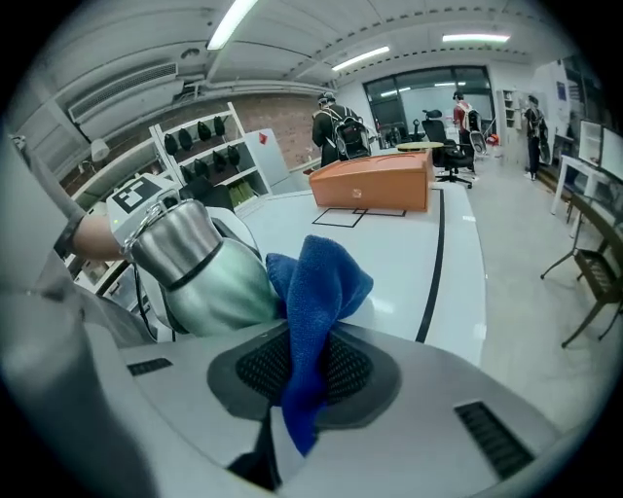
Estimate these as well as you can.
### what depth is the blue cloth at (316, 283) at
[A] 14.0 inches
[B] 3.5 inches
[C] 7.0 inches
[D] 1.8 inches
B

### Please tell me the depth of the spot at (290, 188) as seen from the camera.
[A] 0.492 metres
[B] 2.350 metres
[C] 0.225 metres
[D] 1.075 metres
B

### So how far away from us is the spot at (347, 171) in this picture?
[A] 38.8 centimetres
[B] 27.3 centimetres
B

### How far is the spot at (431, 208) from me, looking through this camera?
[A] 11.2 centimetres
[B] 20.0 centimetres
B

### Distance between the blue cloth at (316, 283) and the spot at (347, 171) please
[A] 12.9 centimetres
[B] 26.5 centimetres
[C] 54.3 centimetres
B

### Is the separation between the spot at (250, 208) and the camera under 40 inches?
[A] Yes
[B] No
A

